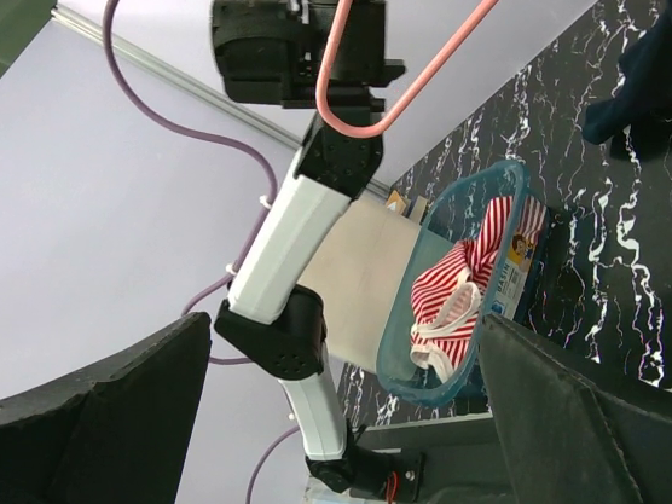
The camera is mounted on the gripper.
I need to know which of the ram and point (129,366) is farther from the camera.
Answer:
I can't tell, because I don't see any ram.
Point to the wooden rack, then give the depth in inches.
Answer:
The camera can't see the wooden rack from here.
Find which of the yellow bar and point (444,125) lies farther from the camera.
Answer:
I'd need a view that shows the yellow bar, and this one doesn't.
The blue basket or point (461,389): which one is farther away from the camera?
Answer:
The blue basket is deeper.
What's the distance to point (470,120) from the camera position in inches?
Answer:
I'd estimate 42.4 inches.
